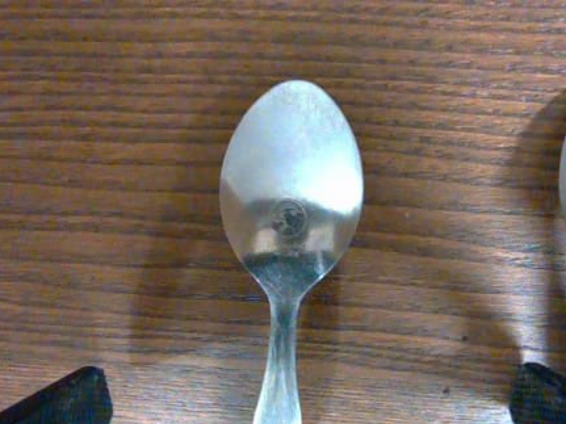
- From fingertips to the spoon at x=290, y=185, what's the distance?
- 45 mm
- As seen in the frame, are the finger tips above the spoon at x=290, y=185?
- no
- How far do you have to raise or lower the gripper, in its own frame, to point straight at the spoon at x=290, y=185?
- up 44 mm
